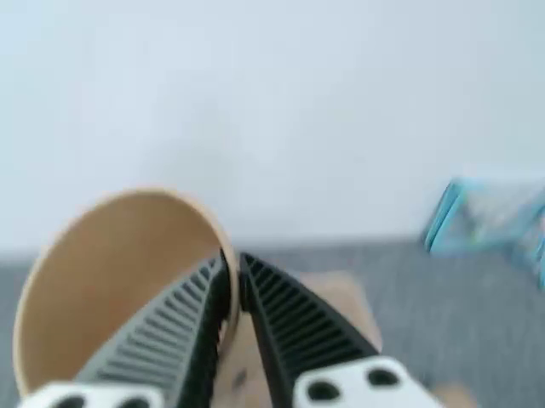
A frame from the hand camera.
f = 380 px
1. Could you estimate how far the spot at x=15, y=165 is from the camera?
15.3 inches
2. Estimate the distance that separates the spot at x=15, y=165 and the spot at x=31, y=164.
0.6 inches
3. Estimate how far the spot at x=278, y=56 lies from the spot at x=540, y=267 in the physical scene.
22.2 inches
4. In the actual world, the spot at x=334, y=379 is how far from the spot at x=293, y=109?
13.9 inches
